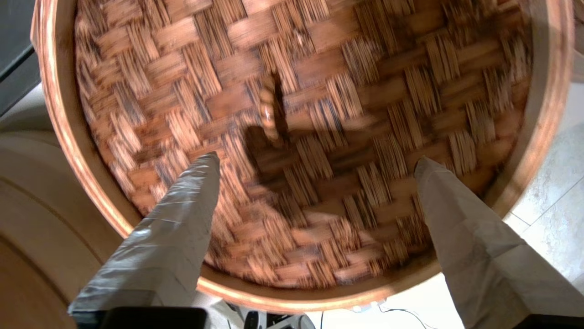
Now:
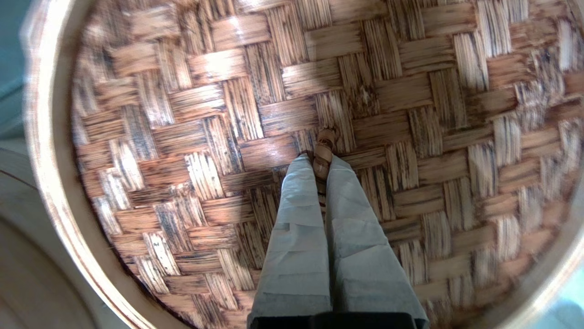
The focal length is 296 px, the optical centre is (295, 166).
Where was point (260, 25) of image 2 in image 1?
out of view
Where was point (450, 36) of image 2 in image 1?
out of view
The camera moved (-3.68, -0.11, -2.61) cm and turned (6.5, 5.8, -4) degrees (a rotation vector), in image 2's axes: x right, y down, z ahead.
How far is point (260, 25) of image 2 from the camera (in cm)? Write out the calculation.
Match in image 1: out of view, so can't triangulate
Depth by eye ≈ 15.2 cm
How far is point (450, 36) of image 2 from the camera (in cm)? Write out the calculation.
Match in image 1: out of view, so can't triangulate
Depth by eye ≈ 15.4 cm
